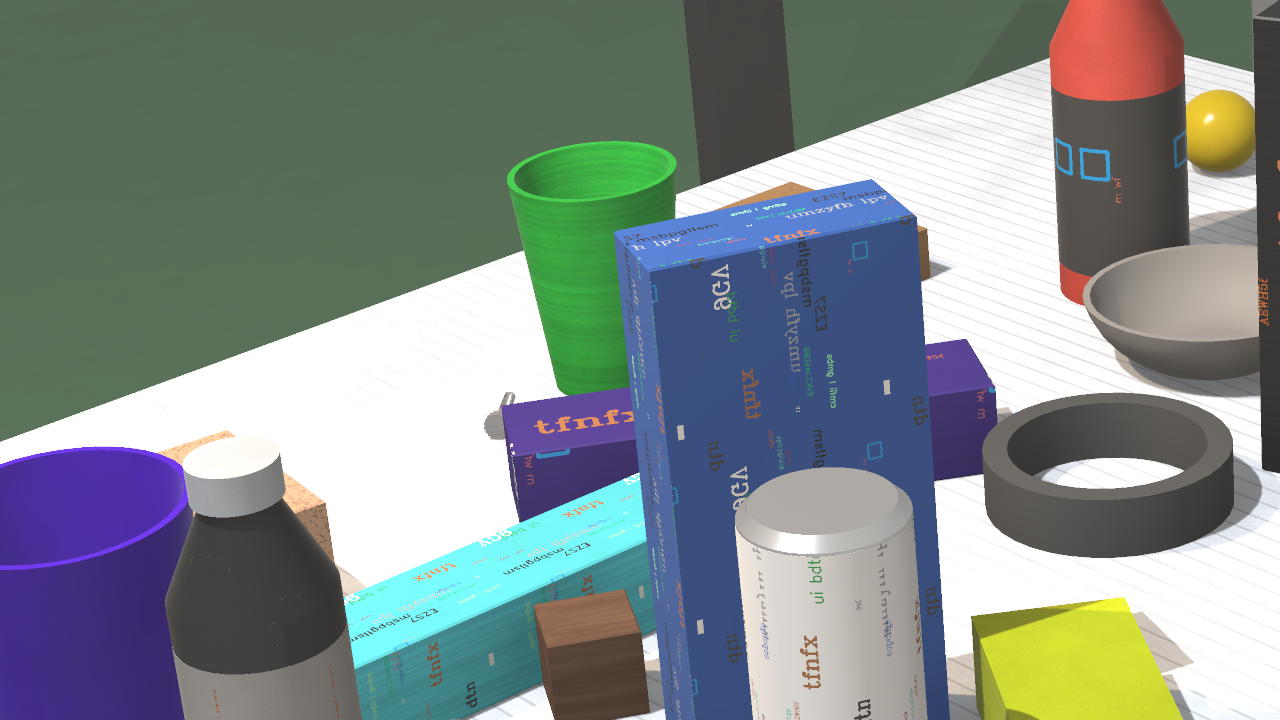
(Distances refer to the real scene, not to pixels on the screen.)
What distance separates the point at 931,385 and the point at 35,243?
7.486 ft

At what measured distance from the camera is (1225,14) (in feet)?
12.146

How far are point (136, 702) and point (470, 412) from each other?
336 mm

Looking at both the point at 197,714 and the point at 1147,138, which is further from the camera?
the point at 1147,138

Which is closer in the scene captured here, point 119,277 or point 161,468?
point 161,468

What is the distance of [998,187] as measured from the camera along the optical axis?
5.022 feet

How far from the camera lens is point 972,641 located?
1122mm

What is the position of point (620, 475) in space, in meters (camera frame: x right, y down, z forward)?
(-0.008, 0.045, 1.222)

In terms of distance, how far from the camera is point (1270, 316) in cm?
119.4

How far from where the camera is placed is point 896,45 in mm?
3715

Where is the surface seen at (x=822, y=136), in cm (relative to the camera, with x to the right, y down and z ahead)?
(20.0, -24.5, 345.0)

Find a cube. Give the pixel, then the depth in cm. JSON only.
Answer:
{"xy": [592, 657], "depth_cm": 108.4}

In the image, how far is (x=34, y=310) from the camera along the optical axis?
10.501ft

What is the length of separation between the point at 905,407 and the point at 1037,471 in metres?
0.244

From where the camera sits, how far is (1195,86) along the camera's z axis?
1.637 m

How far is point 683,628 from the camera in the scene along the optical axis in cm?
101.6

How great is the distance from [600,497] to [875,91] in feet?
8.010

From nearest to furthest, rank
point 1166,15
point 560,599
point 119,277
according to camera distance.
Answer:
point 560,599
point 1166,15
point 119,277
